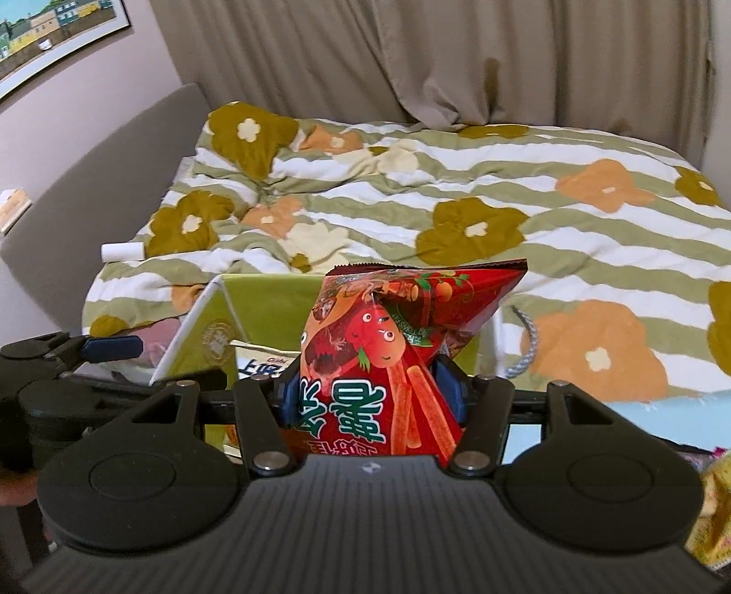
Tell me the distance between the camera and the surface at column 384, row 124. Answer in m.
1.179
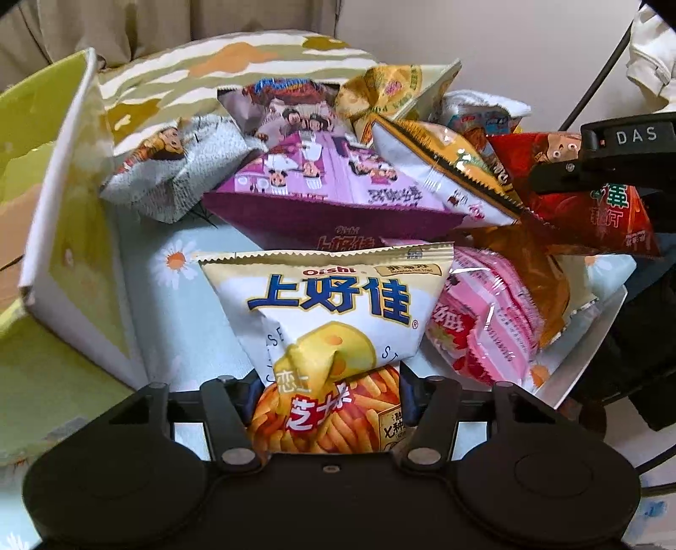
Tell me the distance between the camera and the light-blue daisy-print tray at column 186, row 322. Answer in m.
0.174
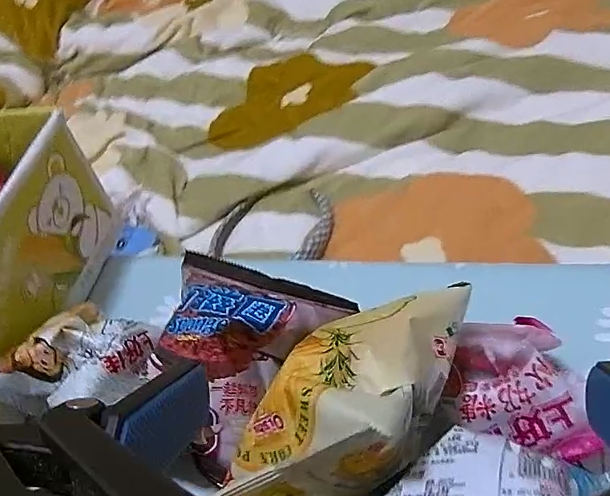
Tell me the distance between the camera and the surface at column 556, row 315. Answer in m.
0.324
